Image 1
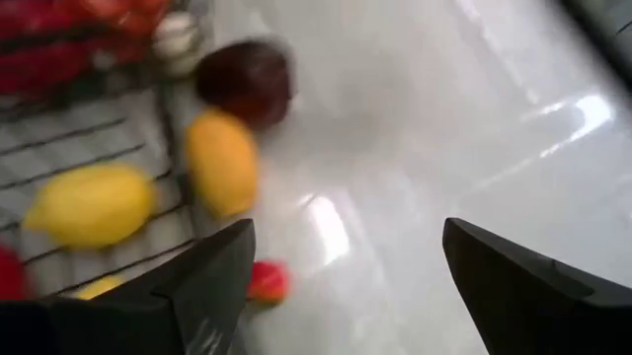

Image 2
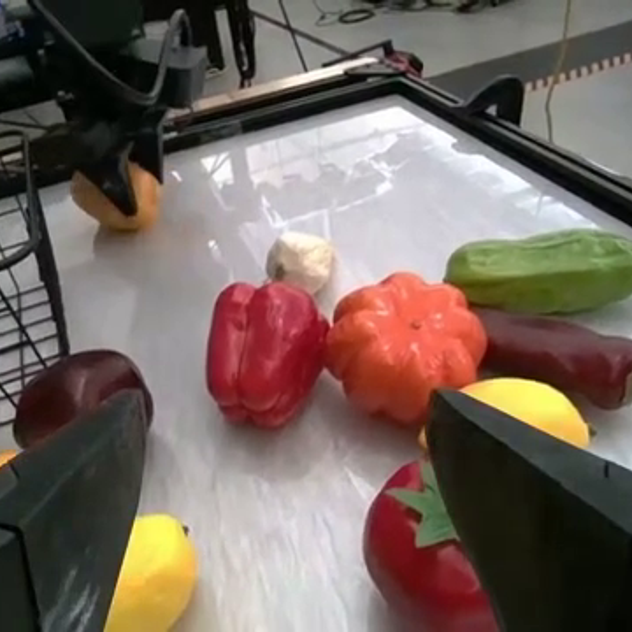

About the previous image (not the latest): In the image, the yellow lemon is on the left.
